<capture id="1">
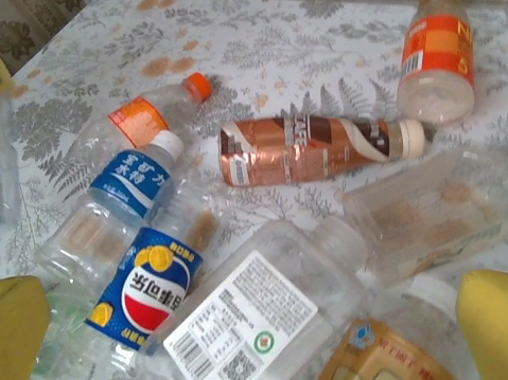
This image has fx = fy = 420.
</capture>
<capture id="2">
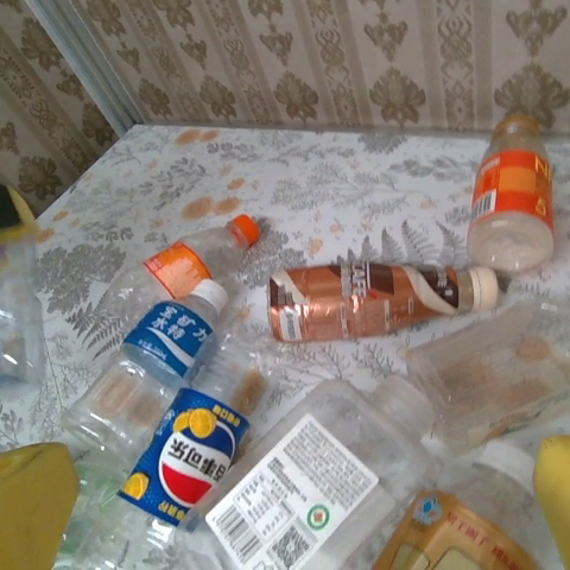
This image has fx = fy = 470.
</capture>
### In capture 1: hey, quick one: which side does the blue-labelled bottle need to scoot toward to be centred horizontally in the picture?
right

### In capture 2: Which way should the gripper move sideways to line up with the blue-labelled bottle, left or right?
left

